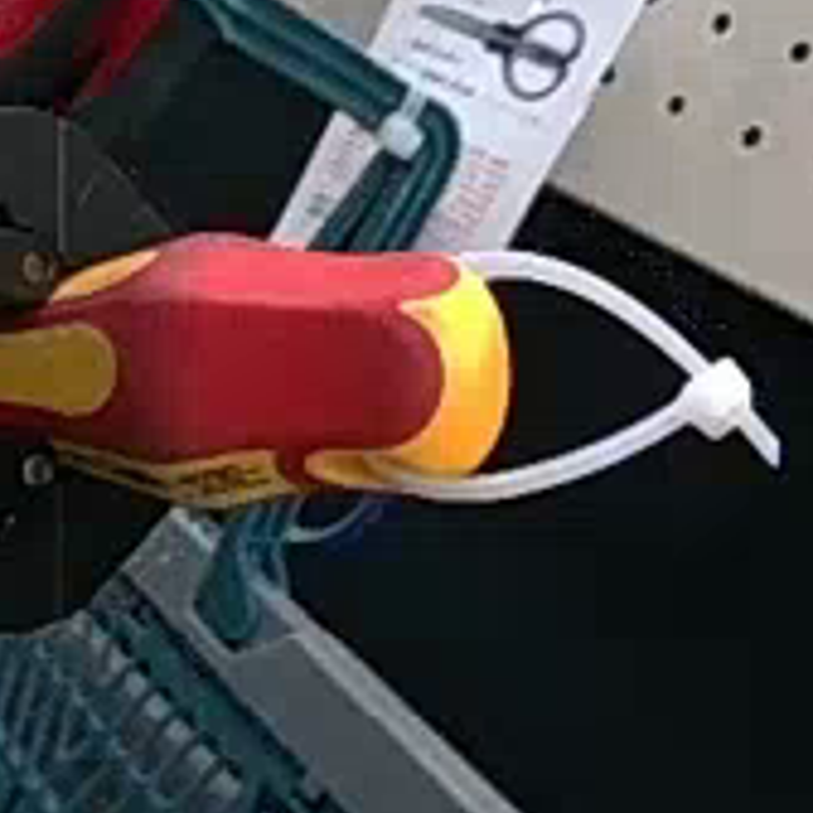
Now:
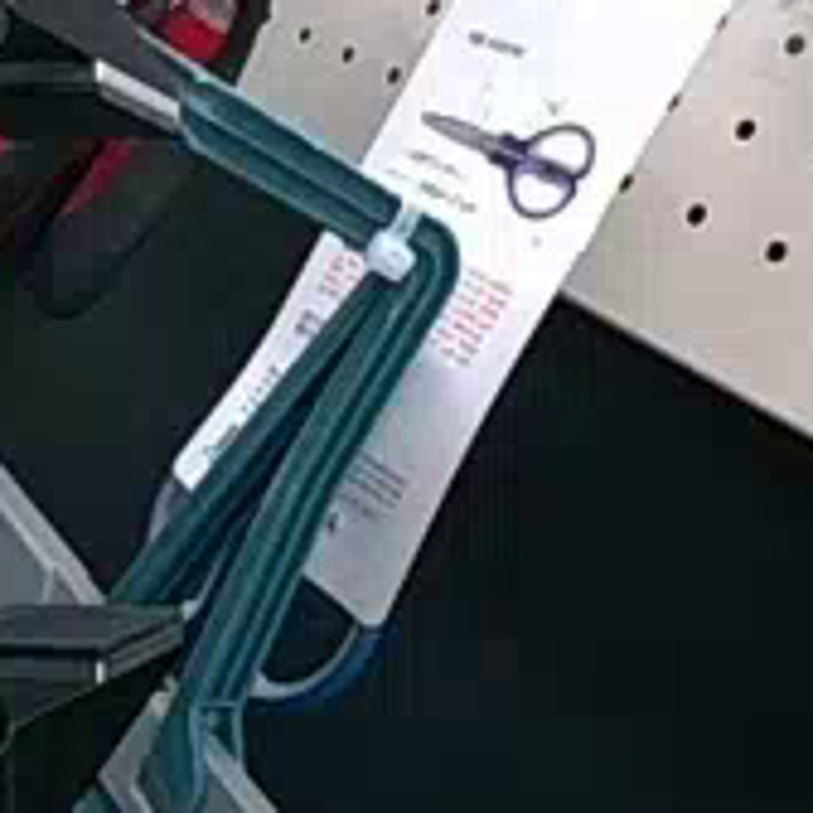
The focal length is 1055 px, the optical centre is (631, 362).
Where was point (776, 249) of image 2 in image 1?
[752, 134]
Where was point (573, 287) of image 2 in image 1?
[564, 174]
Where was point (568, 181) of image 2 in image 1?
[559, 64]
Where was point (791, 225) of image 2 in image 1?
[765, 110]
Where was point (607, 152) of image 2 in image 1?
[595, 36]
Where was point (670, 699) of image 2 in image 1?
[659, 553]
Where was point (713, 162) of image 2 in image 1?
[692, 54]
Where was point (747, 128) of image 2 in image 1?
[723, 22]
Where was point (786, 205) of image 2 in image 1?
[761, 91]
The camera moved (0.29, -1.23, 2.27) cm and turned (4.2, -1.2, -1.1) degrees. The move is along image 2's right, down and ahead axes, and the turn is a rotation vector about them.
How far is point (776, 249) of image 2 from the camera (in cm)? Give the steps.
Same point in image 1: (752, 134)
Lens distortion: small
Corrected for the turn = (752, 134) rotated by (-4.2, 1.2, 1.1) degrees = (776, 216)
Shift in y = 216 - 249 = -33 px
Pixels from centre = 216 - 362 = -146 px
Depth = (focal length * move down - pixels from centre * move ahead) / shift = (1055 * (-1.23) - (-146) * 2.27) / (-33) = (-1297.65 - (-331.42)) / (-33) = -966.23 / (-33) = 29.3 cm
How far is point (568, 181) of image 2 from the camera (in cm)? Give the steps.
Same point in image 1: (559, 64)
Lens distortion: small
Corrected for the turn = (559, 64) rotated by (-4.2, 1.2, 1.1) degrees = (587, 145)
Shift in y = 145 - 181 = -36 px
Pixels from centre = 145 - 362 = -217 px
Depth = (focal length * move down - pixels from centre * move ahead) / shift = (1055 * (-1.23) - (-217) * 2.27) / (-36) = (-1297.65 - (-492.59)) / (-36) = -805.06 / (-36) = 22.4 cm
